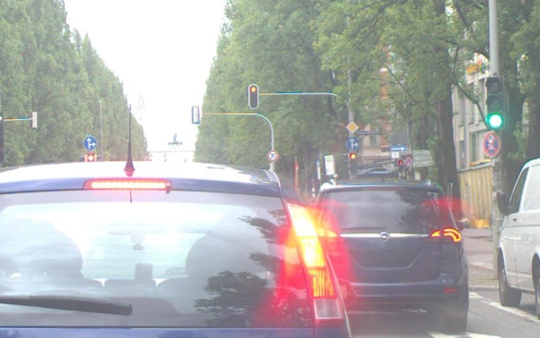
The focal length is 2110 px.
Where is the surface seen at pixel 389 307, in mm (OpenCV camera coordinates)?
(1260, 1454, 22455)

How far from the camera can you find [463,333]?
22377mm

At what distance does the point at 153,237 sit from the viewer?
9926 millimetres

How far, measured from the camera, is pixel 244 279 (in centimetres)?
726

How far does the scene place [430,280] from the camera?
2210 centimetres

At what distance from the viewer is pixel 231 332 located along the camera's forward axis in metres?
6.82

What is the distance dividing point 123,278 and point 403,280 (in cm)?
1534

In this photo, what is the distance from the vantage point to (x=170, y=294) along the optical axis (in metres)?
7.28

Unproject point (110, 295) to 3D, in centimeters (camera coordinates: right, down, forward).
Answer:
(-55, 43, 726)

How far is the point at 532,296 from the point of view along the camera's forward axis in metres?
27.6

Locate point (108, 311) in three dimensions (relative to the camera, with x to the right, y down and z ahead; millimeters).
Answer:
(-557, 487, 7292)

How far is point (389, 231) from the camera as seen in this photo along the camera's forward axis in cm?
2210

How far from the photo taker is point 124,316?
689 cm
